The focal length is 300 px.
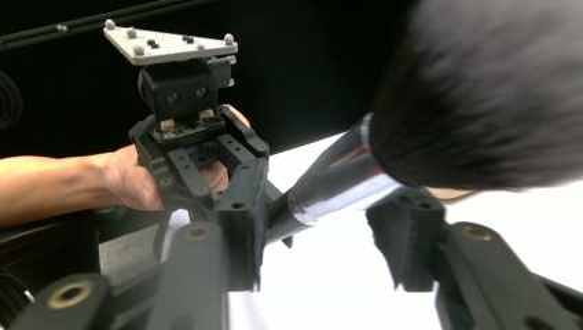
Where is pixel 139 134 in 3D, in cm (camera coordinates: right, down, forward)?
(-10.1, -2.0, 19.8)

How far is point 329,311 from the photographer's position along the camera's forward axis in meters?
0.224

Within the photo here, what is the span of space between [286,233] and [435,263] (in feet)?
0.261

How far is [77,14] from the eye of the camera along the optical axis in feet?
1.980

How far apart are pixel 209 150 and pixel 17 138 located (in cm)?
71.5

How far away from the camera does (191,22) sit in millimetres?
671

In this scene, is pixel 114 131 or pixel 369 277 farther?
pixel 114 131

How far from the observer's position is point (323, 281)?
0.251 metres

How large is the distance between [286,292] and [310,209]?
161 millimetres

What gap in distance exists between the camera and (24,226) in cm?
32.9

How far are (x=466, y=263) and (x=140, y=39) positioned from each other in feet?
0.659

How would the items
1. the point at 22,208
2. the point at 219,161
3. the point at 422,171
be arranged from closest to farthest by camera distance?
the point at 422,171 < the point at 219,161 < the point at 22,208

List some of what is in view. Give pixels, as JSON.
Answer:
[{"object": "silver ferrule", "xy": [336, 186]}]

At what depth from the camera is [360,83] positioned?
84.4cm

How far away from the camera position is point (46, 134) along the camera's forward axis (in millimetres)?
672

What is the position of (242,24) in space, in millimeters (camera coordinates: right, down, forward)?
(-114, -331, 701)

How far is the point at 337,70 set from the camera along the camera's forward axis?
81.1 centimetres

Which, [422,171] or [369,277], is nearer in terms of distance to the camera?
[422,171]
